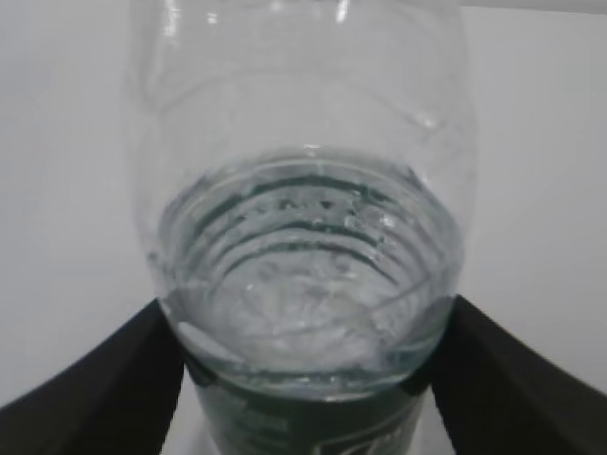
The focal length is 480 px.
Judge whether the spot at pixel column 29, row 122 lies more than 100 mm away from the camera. yes
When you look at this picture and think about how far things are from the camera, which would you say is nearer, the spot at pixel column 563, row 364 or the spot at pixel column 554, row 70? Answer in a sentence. The spot at pixel column 563, row 364 is closest.
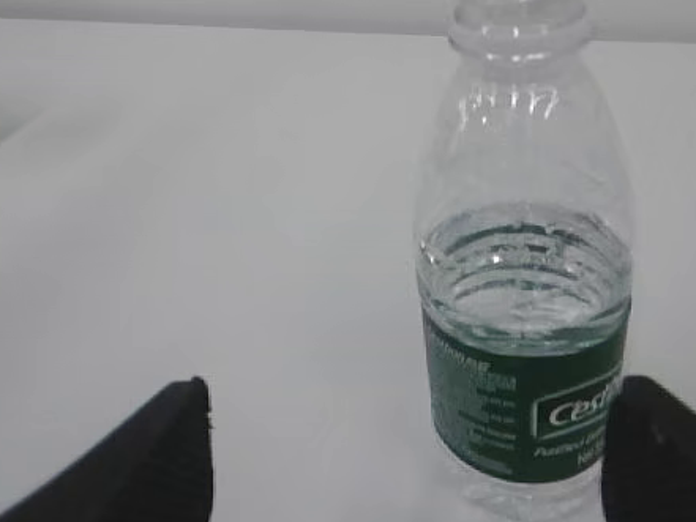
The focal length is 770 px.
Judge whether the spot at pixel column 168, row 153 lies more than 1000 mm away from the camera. no
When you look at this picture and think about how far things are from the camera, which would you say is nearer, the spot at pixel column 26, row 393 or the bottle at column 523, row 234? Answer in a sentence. The bottle at column 523, row 234 is closest.
